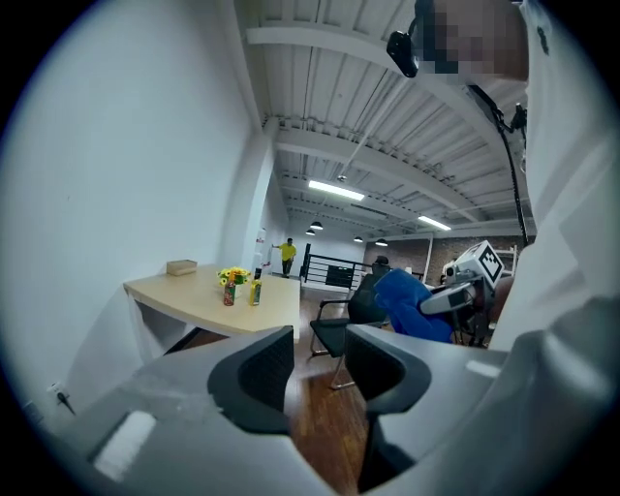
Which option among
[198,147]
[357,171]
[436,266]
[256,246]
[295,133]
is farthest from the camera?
[436,266]

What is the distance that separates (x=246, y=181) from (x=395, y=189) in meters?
3.348

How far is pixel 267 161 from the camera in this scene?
1.939m

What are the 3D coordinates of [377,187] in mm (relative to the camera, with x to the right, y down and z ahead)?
(1641, -1610, 3403)

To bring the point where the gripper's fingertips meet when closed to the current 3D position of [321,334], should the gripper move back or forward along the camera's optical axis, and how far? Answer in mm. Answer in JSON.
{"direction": "forward", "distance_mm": 995}

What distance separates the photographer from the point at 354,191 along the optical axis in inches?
107.99

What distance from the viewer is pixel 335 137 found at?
2043 mm

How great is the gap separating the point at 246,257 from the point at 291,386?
1604 mm

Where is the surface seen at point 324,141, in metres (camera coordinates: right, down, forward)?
(0.175, -1.739, 2.030)

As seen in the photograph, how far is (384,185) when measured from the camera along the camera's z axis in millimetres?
3213

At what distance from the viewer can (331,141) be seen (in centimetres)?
203.9

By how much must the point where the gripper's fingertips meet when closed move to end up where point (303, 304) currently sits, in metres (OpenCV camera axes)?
(-0.197, 1.044, 2.726)

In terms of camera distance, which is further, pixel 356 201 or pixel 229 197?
pixel 356 201

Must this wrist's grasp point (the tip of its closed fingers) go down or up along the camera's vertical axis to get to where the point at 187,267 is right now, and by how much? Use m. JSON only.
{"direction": "down", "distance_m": 0.081}

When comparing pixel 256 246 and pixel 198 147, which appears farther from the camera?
pixel 256 246

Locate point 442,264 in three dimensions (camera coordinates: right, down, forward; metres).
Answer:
(4.253, 0.486, 3.896)

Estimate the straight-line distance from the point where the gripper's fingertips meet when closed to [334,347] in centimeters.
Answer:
108.9

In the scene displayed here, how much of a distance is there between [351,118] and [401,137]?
794mm

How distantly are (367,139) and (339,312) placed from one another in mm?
3144

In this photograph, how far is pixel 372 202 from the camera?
13.568 ft

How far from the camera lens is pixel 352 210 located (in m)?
4.627

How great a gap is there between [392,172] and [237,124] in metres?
2.375

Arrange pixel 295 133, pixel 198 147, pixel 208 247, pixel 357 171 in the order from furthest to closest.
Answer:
1. pixel 357 171
2. pixel 295 133
3. pixel 208 247
4. pixel 198 147

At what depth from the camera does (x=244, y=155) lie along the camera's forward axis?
64.58 inches

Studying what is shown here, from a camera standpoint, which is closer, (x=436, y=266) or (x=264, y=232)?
(x=264, y=232)

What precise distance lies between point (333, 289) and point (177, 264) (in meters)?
3.908

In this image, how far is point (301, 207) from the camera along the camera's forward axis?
16.252 feet
